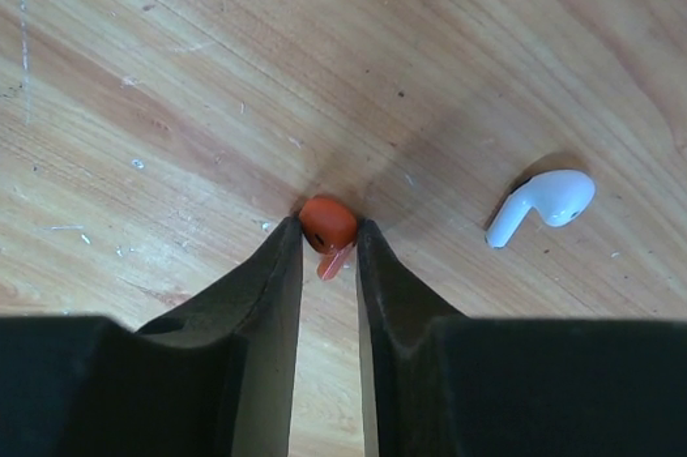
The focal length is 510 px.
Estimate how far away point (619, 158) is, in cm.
13.1
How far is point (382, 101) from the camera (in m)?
0.12
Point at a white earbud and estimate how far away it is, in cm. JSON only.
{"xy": [558, 195], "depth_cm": 12.9}
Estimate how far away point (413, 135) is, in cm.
12.9
